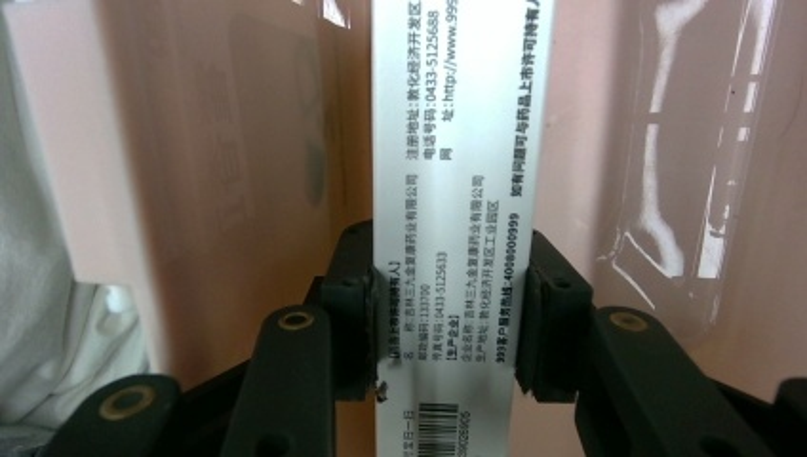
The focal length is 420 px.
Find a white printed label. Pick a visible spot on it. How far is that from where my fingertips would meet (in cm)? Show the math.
Where the fingertips would meet: pixel (435, 252), depth ≈ 11.2 cm
White printed label: pixel (461, 52), depth ≈ 5.8 cm
Forward = object depth - fingertip depth = 5.8 - 11.2 = -5.4 cm
Right of the fingertips ≈ -0.1 cm
Down from the fingertips ≈ -3.1 cm
Straight-line distance = √(forward² + right² + down²) = √((-5.4)² + (-0.1)² + (-3.1)²) = 6.2 cm
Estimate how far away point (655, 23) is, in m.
0.15
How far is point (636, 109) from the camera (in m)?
0.15
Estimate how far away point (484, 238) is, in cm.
6.6
